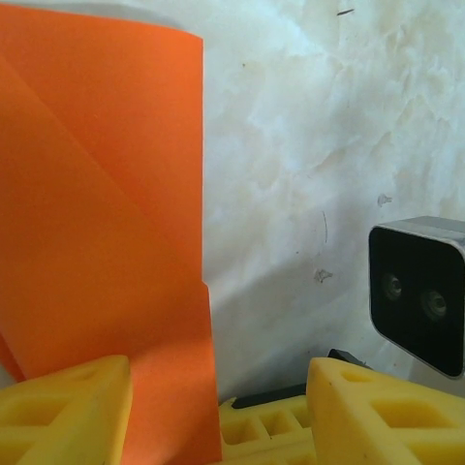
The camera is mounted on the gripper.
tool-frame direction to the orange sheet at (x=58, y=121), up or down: Up.
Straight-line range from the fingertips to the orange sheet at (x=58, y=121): 0.068m.
